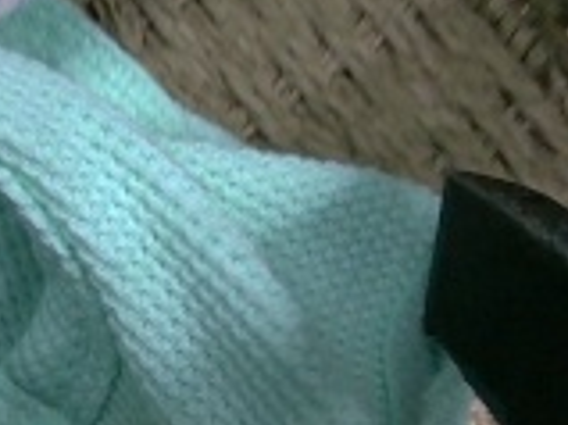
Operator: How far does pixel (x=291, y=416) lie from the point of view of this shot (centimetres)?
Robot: about 9.2 centimetres
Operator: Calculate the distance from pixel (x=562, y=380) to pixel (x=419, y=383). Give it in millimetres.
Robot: about 22 millimetres
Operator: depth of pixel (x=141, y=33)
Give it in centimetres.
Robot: about 12.8 centimetres
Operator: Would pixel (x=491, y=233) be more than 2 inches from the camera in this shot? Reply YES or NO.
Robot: YES
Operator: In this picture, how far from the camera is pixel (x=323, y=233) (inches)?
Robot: about 4.0 inches
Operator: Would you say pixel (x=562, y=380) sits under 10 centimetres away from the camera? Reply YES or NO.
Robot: YES
